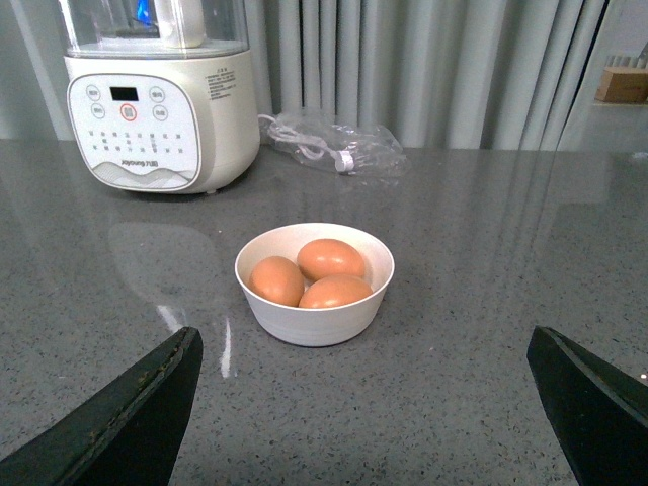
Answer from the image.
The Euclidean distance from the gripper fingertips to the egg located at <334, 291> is 17.5cm.
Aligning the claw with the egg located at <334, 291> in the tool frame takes 0.2cm to the left and 9.3cm down.
